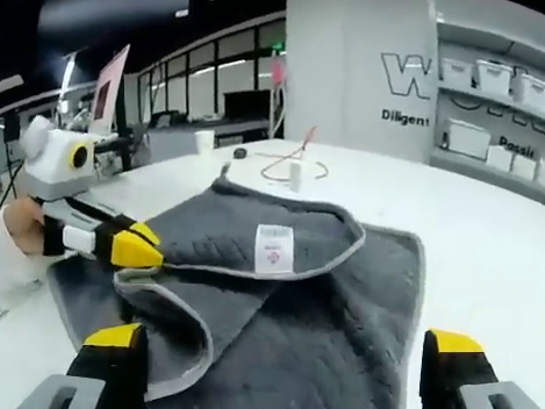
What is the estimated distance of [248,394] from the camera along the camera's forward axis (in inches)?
4.79

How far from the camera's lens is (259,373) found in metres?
0.14

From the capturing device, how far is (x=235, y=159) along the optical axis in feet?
2.50

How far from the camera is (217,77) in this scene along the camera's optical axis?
149.66 inches

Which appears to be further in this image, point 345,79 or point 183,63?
point 183,63

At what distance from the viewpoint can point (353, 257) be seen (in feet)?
0.84

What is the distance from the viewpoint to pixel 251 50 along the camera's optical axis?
10.797 feet

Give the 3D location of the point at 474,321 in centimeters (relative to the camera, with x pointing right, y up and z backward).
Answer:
(19.4, -10.8, -15.5)

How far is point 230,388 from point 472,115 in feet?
8.68

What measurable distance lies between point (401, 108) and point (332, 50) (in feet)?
3.14

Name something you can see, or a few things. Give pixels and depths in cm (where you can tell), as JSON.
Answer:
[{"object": "white table", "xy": [520, 268]}, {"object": "white power strip", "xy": [294, 176], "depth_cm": 46.3}, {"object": "white label", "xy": [273, 246], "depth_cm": 20.3}, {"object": "grey towel", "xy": [323, 337], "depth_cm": 16.6}]

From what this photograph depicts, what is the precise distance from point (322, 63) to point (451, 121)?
147.4cm

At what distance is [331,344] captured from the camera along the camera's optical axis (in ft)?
0.52

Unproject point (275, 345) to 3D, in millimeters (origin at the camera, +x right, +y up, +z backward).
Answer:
(2, -104, -160)

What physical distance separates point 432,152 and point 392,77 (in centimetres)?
96.2

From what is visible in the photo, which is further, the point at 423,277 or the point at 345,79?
the point at 345,79

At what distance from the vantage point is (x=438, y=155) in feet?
5.40

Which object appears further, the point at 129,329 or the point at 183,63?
the point at 183,63
